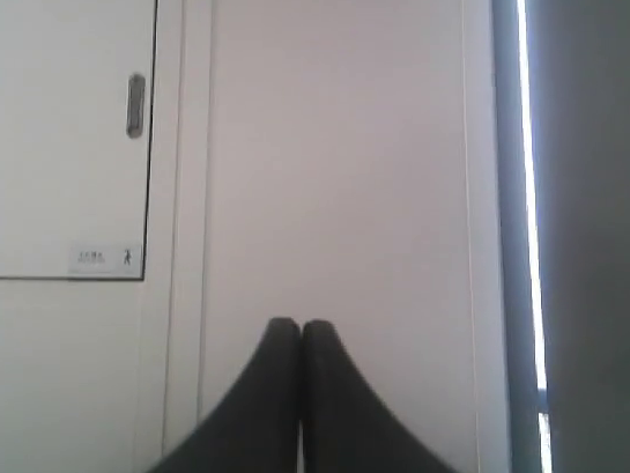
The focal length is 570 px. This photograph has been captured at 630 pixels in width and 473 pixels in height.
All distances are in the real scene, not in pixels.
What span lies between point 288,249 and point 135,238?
26.8 cm

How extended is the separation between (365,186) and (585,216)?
1.186 feet

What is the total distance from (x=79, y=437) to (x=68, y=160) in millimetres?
487

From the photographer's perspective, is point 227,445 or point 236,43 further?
point 236,43

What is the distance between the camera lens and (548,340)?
1006mm

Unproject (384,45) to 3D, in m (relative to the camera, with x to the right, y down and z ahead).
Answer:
(0.131, -0.361, 1.069)

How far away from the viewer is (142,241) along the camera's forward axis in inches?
38.83

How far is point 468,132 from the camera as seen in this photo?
3.521ft

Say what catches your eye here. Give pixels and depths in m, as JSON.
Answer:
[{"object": "small label", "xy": [102, 258], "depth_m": 0.977}, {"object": "door handle", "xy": [135, 106], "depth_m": 0.986}]

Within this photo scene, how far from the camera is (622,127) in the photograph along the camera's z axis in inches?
31.23

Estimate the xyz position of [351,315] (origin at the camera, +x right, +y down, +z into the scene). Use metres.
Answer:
(0.066, 0.141, 1.036)

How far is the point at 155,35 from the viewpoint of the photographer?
101.9 centimetres

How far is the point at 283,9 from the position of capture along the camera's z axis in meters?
1.048

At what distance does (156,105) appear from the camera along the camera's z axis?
3.298 feet

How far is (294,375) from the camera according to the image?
0.094 metres

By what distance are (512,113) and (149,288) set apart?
28.87 inches

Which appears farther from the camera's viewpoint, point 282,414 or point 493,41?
point 493,41

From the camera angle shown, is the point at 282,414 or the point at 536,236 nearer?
the point at 282,414
